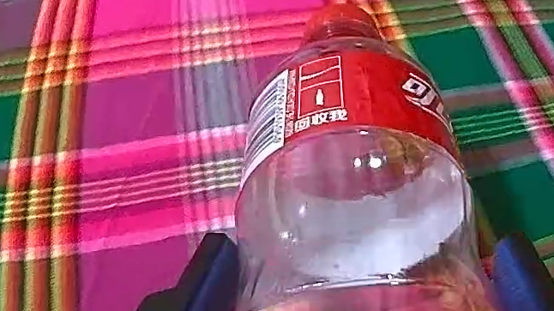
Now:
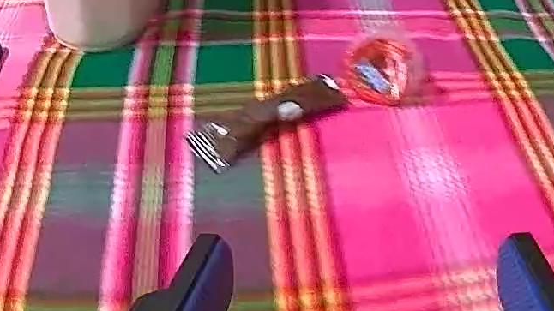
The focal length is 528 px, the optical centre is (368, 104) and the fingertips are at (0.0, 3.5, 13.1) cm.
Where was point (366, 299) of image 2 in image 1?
[105, 50]
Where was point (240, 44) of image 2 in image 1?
out of view
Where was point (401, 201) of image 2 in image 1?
out of view
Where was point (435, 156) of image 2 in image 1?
out of view
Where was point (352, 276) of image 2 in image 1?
[99, 33]
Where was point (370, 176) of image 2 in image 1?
out of view
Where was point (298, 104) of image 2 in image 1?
out of view
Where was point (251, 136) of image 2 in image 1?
out of view
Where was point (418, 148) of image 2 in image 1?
out of view
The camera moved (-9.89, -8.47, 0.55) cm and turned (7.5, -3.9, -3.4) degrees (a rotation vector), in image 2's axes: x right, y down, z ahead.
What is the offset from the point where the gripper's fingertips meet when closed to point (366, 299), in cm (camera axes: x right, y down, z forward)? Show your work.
Same point in image 1: (105, 50)
Lens distortion: too large to triangulate
Depth ≈ 21.3 cm
Right of the camera ≈ -0.1 cm
Down from the camera ≈ 8.2 cm
Offset = (right, down, depth) − fingertips = (-0.1, 8.2, 21.3) − (0.0, 3.5, 13.1) = (-0.1, 4.7, 8.2) cm
Between the fingers? no
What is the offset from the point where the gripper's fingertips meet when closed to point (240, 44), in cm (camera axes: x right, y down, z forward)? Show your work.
Same point in image 1: out of view, so can't triangulate
Depth ≈ 32.5 cm
Right of the camera ≈ -8.1 cm
Down from the camera ≈ -3.8 cm
Offset = (right, down, depth) − fingertips = (-8.1, -3.8, 32.5) − (0.0, 3.5, 13.1) = (-8.1, -7.3, 19.4) cm
Between the fingers? no
